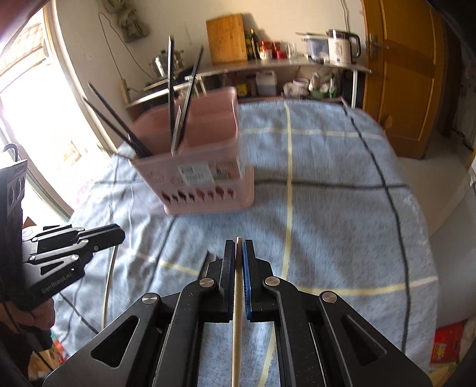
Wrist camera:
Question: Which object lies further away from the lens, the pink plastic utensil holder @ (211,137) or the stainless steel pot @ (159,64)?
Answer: the stainless steel pot

